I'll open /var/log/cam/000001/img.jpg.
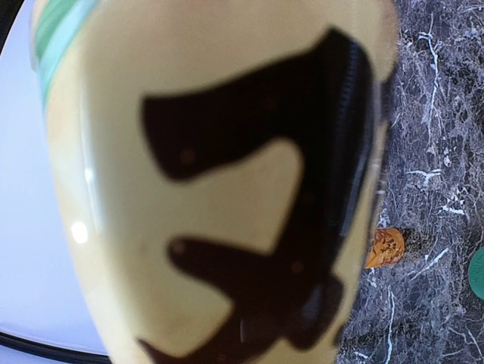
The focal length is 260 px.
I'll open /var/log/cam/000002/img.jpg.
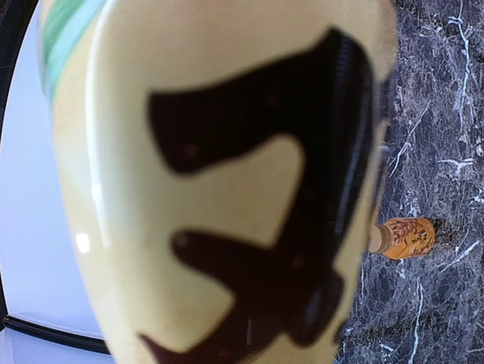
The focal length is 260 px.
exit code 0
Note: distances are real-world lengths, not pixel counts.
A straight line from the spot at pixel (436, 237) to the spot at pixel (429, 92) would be two hundred forty millimetres long.
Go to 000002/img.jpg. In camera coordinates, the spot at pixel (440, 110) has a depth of three hundred eighteen millimetres.
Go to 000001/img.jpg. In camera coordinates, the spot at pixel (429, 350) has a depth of two hundred fifty-one millimetres.
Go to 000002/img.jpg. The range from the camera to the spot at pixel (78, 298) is five hundred forty-one millimetres.
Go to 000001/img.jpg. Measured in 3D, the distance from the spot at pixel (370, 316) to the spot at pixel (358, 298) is forty-nine millimetres.
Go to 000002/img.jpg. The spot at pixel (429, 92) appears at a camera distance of three hundred thirty-eight millimetres.
